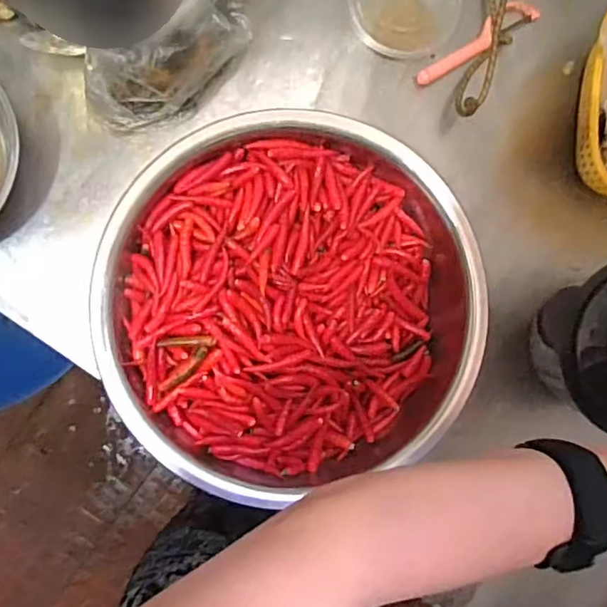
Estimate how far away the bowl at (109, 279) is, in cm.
50.2
